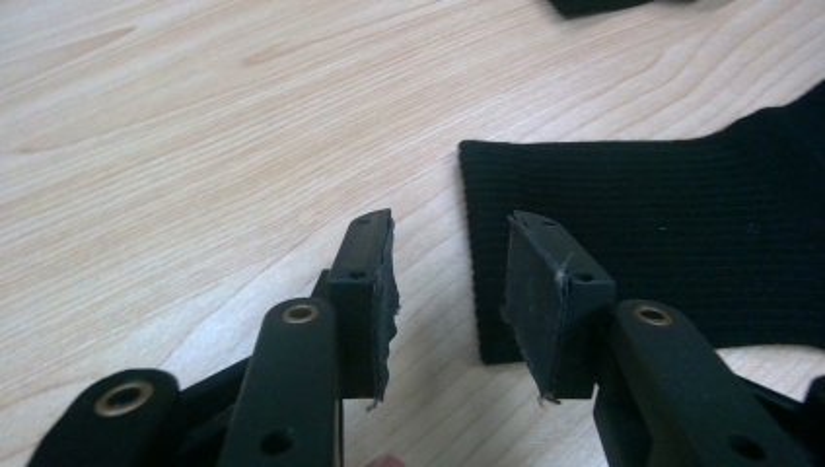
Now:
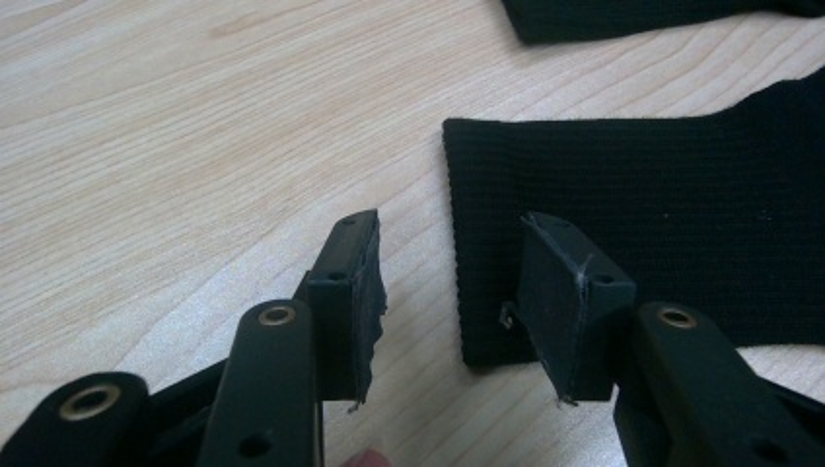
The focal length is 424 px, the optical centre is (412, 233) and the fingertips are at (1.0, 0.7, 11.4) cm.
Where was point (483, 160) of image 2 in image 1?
[495, 178]
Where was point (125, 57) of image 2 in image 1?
[165, 84]
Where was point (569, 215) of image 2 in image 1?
[573, 226]
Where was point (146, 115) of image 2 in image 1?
[186, 136]
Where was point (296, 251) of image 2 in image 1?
[326, 259]
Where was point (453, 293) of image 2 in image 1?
[470, 298]
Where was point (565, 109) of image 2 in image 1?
[569, 132]
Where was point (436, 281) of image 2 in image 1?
[455, 287]
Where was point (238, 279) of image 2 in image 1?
[273, 284]
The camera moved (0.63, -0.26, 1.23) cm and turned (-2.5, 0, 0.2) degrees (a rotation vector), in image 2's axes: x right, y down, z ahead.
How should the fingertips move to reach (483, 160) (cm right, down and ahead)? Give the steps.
In image 1: (495, 178)
Lens distortion: small
Corrected for the turn = (495, 178) rotated by (2.5, 0, -0.2) degrees = (495, 159)
Parallax in x = 495 - 483 = 12 px
Pixels from centre = 495 - 412 = 83 px
Depth = (focal length · move right - pixels from centre · move ahead) / parallax = (424 · 0.63 - 83 · 1.23) / 12 = (267.12 - 102.09) / 12 = 165.03 / 12 = 13.8 cm
Right of the camera = (x - centre x) · depth / focal length = (483 - 412) · 13.8 / 424 = 2.3 cm
Down from the camera = (y - centre y) · depth / focal length = (160 - 233) · 13.8 / 424 = -2.4 cm
From the fingertips = (right, down, depth) - fingertips = (2.3, -2.4, 13.8) - (1.0, 0.7, 11.4) = (1.3, -3.1, 2.4) cm
Between the fingers? no
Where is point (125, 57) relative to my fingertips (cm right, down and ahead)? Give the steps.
In image 1: (165, 84)
Lens distortion: small
Corrected for the turn = (165, 84) rotated by (2.5, 0, -0.2) degrees = (160, 64)
Parallax in x = 160 - 125 = 35 px
Pixels from centre = 160 - 412 = -252 px
Depth = (focal length · move right - pixels from centre · move ahead) / parallax = (424 · 0.63 - (-252) · 1.23) / 35 = (267.12 - (-309.96)) / 35 = 577.08 / 35 = 16.5 cm
Right of the camera ≈ -11.3 cm
Down from the camera ≈ -7.0 cm
From the fingertips = (right, down, depth) - fingertips = (-11.3, -7.0, 16.5) - (1.0, 0.7, 11.4) = (-12.3, -7.7, 5.1) cm
Between the fingers? no
